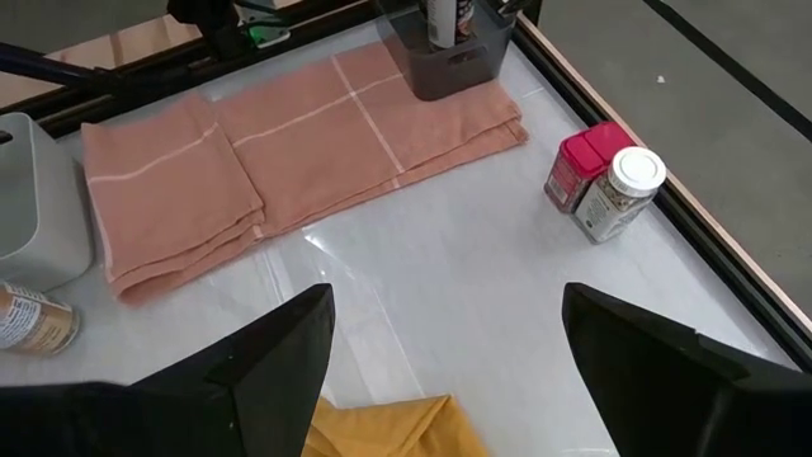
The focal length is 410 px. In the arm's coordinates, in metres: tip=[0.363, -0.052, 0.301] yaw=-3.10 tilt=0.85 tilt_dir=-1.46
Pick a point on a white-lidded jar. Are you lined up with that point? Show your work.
White-lidded jar: pixel (624, 188)
Spot straight below the gripper: (452, 405)
Error right in the picture: about 0.156 m
Error up in the picture: about 0.165 m
Picture right, in the arm's axes = (cos(yaw), sin(yaw)) = (cos(-3.10), sin(-3.10)) = (-0.999, -0.042)
Picture up, in the arm's axes = (-sin(yaw), cos(yaw)) = (0.042, -0.999)
Move = error right * picture right + error up * picture up = 0.156 * (-0.999, -0.042) + 0.165 * (0.042, -0.999) = (-0.149, -0.171) m
Target = tip + move = (0.363, -0.052) + (-0.149, -0.171) = (0.214, -0.223) m
Length of the move = sqrt((-0.149)^2 + (-0.171)^2) = 0.227 m
Lined up (within 0.02 m)? 0.227 >= 0.02, so no
